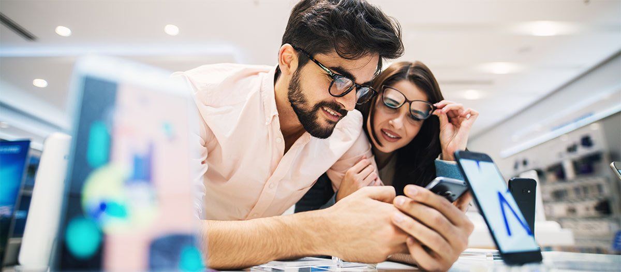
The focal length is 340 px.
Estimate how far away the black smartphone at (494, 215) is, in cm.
65.0
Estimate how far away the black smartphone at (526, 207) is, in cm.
94.6
